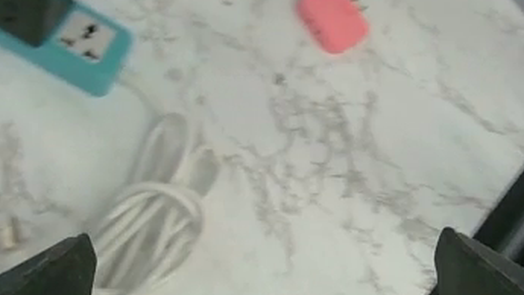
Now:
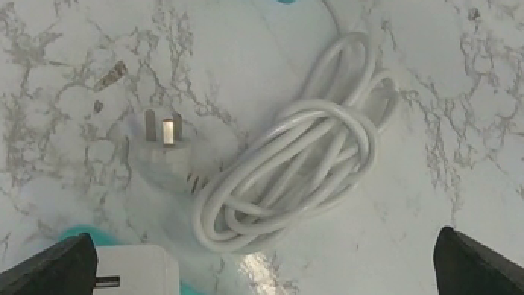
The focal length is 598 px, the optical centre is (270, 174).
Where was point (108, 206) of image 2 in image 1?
out of view
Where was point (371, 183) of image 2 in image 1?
[210, 245]
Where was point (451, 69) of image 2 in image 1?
[266, 129]
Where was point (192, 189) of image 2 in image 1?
hidden
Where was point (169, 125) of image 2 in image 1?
[7, 229]
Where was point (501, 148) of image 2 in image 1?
[322, 191]
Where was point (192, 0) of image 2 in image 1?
[14, 108]
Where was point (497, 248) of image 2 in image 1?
[332, 280]
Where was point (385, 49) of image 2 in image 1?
[204, 122]
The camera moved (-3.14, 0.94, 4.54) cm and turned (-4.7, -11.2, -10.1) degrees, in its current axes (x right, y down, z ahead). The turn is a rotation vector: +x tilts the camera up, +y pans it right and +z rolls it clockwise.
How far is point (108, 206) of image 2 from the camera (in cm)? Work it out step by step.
In image 1: out of view, so can't triangulate
Estimated depth ≈ 35.8 cm
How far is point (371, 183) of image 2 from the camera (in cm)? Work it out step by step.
In image 1: (210, 245)
Lens distortion: small
Without the rotation = (210, 245) rotated by (4.7, 11.2, 10.1) degrees = (320, 194)
Disparity in x = 320 − 371 = -51 px
Pixels from centre = 320 − 270 = 50 px
Depth = (focal length × move right − pixels from centre × move ahead) / disparity = (598 × (-3.14) − 50 × 4.54) / (-51) = (-1877.72 − 227) / (-51) = -2104.72 / (-51) = 41.3 cm
